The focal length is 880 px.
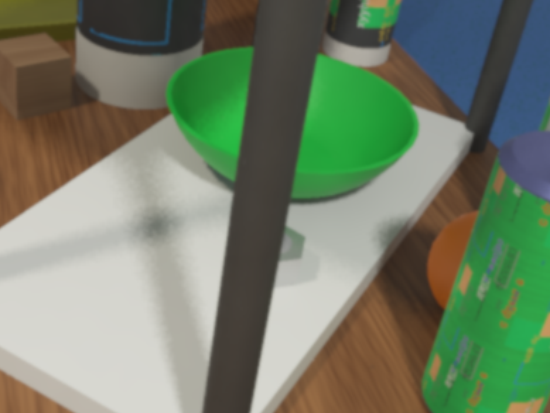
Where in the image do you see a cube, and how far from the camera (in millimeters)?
(31, 75), 547 millimeters

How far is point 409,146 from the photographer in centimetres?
48.9

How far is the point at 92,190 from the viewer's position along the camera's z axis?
0.484 m

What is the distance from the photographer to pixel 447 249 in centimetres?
43.8

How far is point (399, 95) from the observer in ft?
1.766

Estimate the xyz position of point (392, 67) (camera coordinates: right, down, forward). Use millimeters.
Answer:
(93, -111, 703)

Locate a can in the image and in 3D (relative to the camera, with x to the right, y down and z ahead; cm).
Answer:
(526, 283), at (9.5, 2.9, 34.1)

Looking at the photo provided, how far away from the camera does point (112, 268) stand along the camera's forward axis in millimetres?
432

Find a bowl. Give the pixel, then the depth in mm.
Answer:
(334, 128), 560 mm

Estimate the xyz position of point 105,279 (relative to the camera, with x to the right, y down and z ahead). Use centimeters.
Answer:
(-8.2, 3.5, 42.5)

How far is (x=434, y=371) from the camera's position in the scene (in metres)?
0.395

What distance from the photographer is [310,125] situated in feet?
1.851

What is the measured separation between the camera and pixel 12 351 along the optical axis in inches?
14.87
